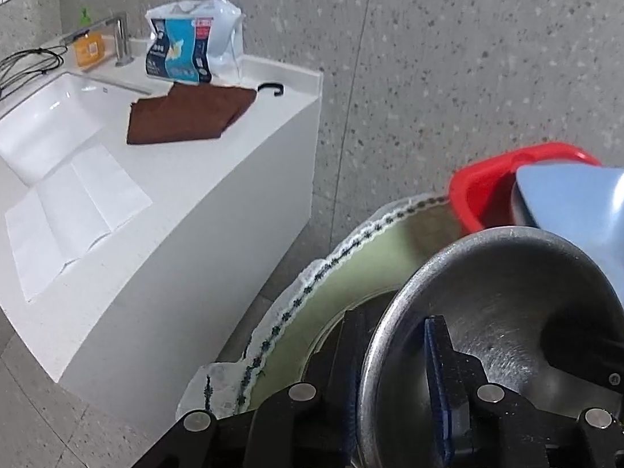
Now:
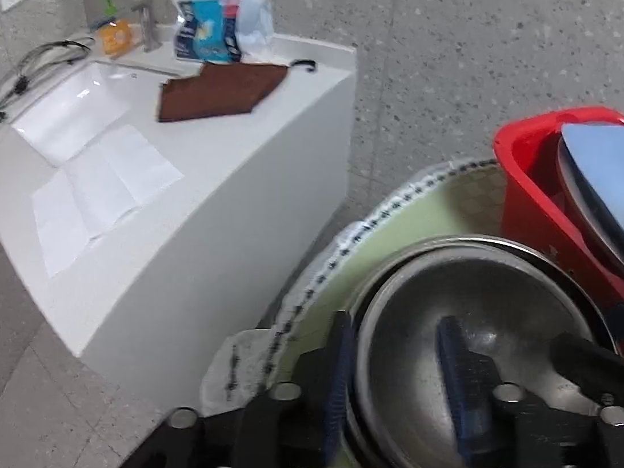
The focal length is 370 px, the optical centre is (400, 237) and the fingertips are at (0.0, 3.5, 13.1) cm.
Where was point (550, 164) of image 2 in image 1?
[502, 208]
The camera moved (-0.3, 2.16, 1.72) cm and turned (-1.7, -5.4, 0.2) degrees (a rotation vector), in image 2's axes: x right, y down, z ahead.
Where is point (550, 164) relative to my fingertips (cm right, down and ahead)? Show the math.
Same point in image 1: (502, 208)
Lens distortion: too large to triangulate
Depth ≈ 29.8 cm
Right of the camera ≈ 13.0 cm
Down from the camera ≈ -6.3 cm
Offset = (right, down, depth) − fingertips = (13.0, -6.3, 29.8) − (0.0, 3.5, 13.1) = (13.0, -9.8, 16.7) cm
Is that point where the fingertips would close? no
